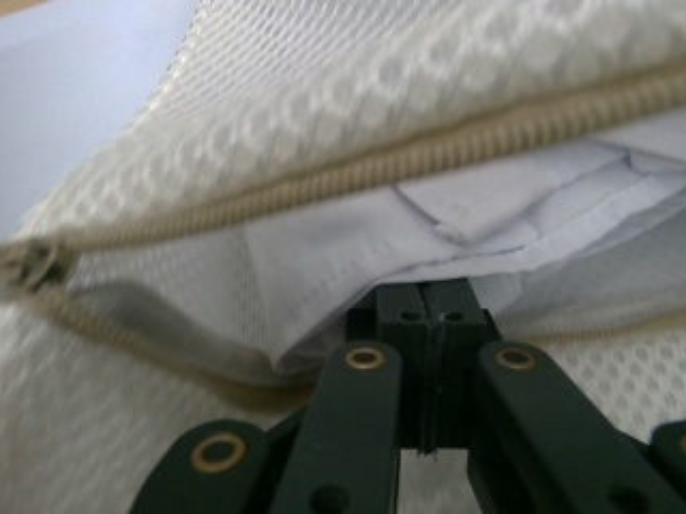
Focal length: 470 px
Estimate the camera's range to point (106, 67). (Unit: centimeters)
approximately 19 centimeters

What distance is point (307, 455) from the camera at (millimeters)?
approximately 54 millimeters

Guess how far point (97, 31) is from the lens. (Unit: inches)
approximately 8 inches

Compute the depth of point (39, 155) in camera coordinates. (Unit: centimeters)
approximately 16 centimeters

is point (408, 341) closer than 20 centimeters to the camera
yes

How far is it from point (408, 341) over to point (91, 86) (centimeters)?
approximately 17 centimeters

